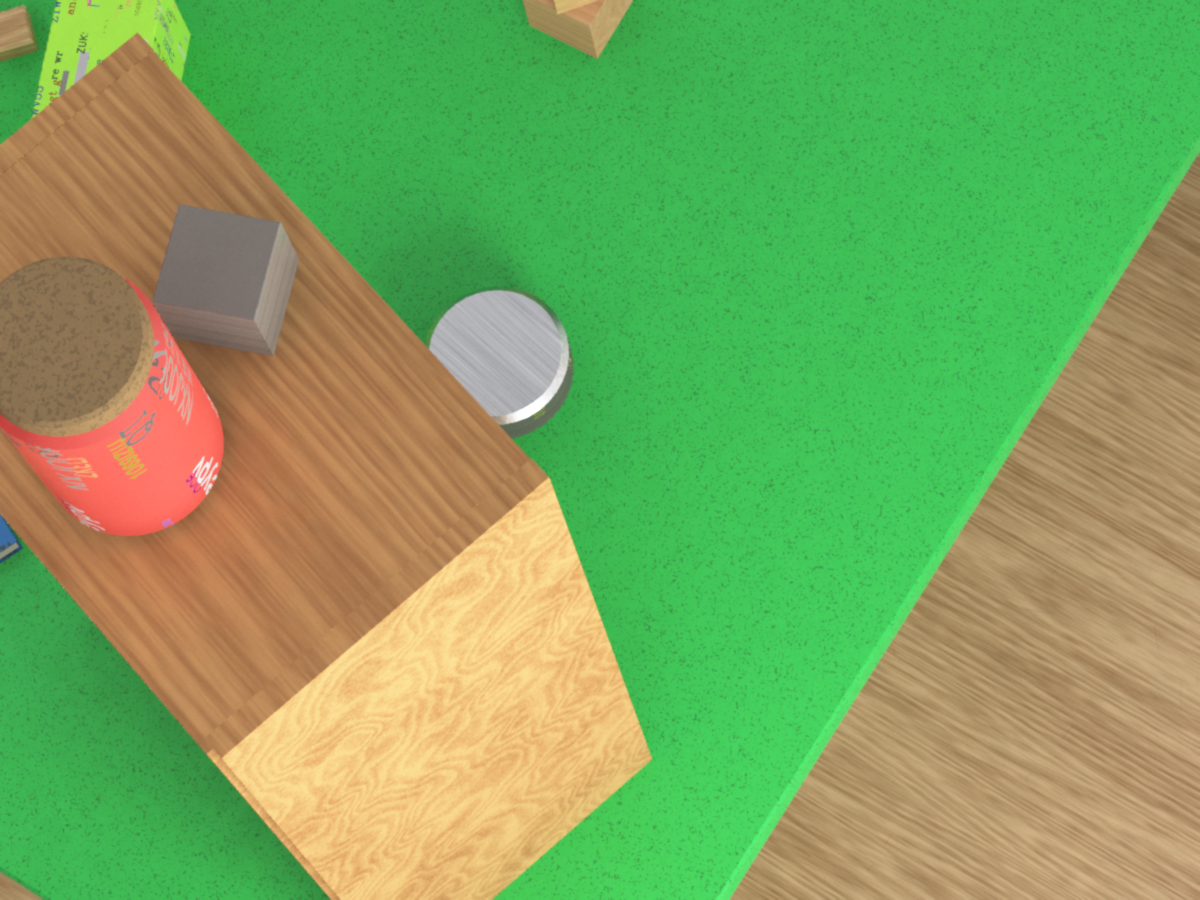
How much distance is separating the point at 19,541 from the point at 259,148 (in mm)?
278

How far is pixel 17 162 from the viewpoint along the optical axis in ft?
5.461

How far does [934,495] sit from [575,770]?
283 millimetres

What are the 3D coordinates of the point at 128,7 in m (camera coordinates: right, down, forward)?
(-0.277, -0.260, 2.186)

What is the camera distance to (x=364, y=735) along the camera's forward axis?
1685 millimetres

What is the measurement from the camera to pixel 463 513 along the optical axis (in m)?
1.593

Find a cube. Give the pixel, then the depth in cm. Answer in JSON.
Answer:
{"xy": [226, 279], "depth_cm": 158.7}

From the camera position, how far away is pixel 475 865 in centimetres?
199.5

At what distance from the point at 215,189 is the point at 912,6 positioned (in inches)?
27.07

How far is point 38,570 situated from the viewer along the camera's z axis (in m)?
2.163

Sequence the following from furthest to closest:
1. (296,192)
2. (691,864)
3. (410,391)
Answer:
(296,192)
(691,864)
(410,391)

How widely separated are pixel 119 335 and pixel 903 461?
753 millimetres

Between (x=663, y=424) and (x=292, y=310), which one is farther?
(x=663, y=424)

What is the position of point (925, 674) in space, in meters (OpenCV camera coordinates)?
(0.265, 0.183, 3.023)

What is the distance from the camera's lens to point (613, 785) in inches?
81.71

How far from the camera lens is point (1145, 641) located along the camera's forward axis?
3013 millimetres

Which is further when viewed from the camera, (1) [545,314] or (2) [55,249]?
(1) [545,314]

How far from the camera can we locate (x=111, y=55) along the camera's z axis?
5.498ft
